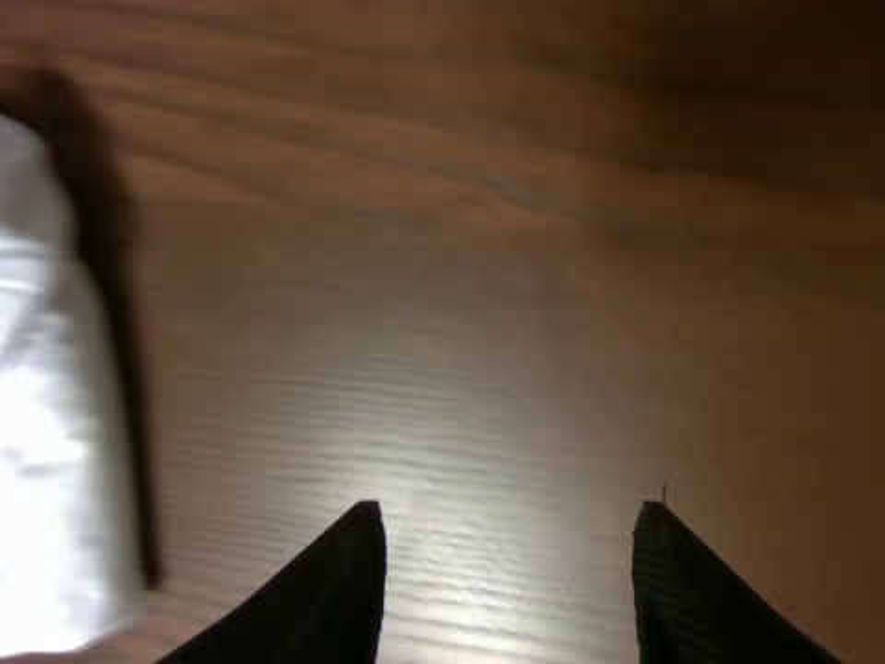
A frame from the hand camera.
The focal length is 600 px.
Input: Relative to the gripper's current aim, how far over and up or down is the white fabric at 34,580?
Output: 17.9 centimetres left; 10.7 centimetres down
Input: Along the gripper's pointing direction, how far is the fingertip plane from the white fabric at 34,580?
Output: 9.0 centimetres
